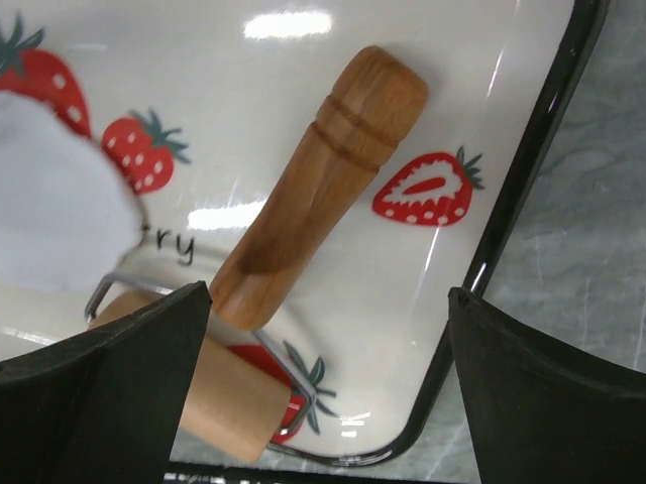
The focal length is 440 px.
Please state where the handle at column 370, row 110 is relative to the camera as three numbers (x, y, z) in inches, using axes x right, y forward, z up.

(0.3, 5.2, 1.5)

